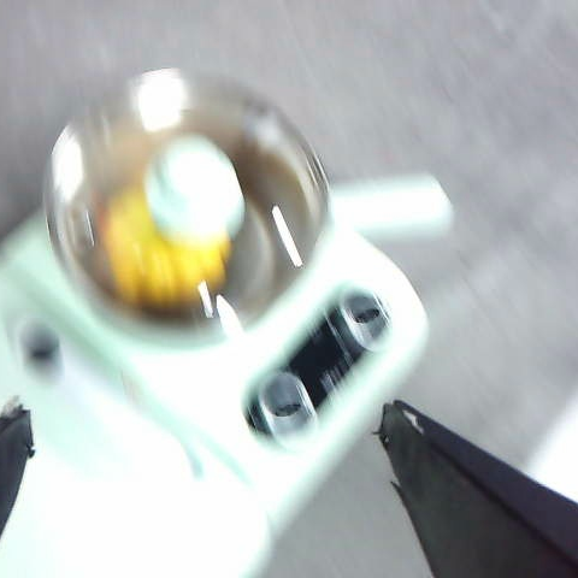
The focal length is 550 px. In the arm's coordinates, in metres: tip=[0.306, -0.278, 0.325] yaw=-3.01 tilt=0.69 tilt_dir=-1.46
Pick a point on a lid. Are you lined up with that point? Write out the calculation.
Lid: pixel (188, 194)
Going straight down, the gripper lands at: (205, 457)
Gap right in the picture: about -0.009 m
Gap up in the picture: about 0.118 m
Picture right, in the arm's axes = (cos(yaw), sin(yaw)) = (cos(-3.01), sin(-3.01)) = (-0.991, -0.131)
Picture up, in the arm's axes = (-sin(yaw), cos(yaw)) = (0.131, -0.991)
Move = gap right * picture right + gap up * picture up = -0.009 * (-0.991, -0.131) + 0.118 * (0.131, -0.991) = (0.024, -0.116) m
New position = tip + move = (0.306, -0.278) + (0.024, -0.116) = (0.330, -0.394) m
Length of the move = sqrt(0.024^2 + (-0.116)^2) = 0.118 m
Lined up (within 0.02 m)? 0.118 >= 0.02, so no
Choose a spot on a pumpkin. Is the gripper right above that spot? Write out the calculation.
Pumpkin: pixel (157, 259)
Going straight down, the gripper lands at: (205, 457)
Gap right in the picture: about -0.028 m
Gap up in the picture: about 0.104 m
Picture right, in the arm's axes = (cos(yaw), sin(yaw)) = (cos(-3.01), sin(-3.01)) = (-0.991, -0.131)
Picture up, in the arm's axes = (-sin(yaw), cos(yaw)) = (0.131, -0.991)
Move = gap right * picture right + gap up * picture up = -0.028 * (-0.991, -0.131) + 0.104 * (0.131, -0.991) = (0.041, -0.099) m
New position = tip + move = (0.306, -0.278) + (0.041, -0.099) = (0.347, -0.377) m
Length of the move = sqrt(0.041^2 + (-0.099)^2) = 0.107 m
Lined up (within 0.02 m)? 0.107 >= 0.02, so no
